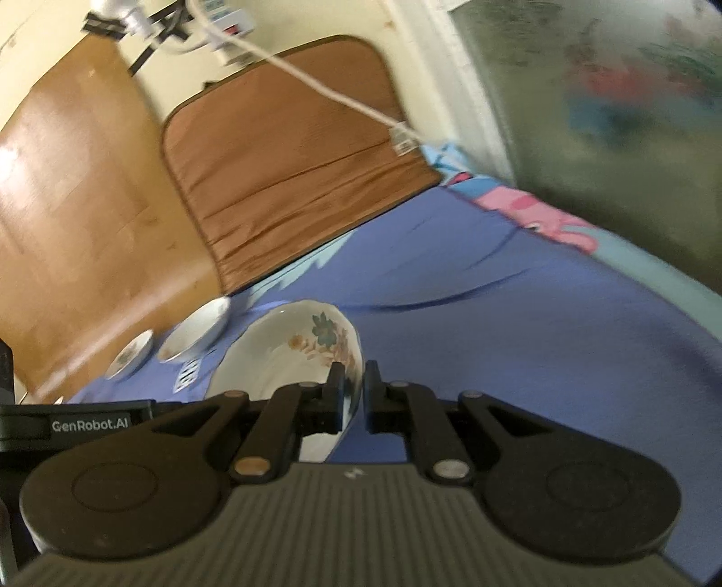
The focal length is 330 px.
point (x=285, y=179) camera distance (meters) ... 0.492
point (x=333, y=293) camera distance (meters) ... 0.314
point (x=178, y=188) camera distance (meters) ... 0.469
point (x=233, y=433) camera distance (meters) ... 0.074
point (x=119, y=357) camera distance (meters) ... 0.483
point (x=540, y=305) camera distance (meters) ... 0.179
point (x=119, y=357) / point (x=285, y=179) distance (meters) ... 0.421
